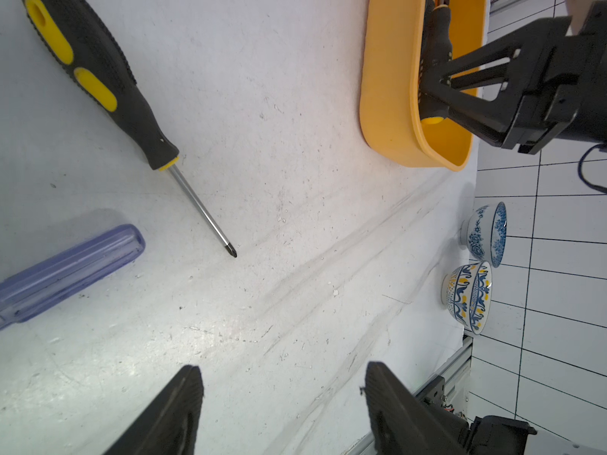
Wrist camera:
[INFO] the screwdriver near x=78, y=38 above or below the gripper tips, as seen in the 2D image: above
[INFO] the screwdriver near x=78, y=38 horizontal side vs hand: left
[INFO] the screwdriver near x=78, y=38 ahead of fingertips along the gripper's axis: 2.6 in
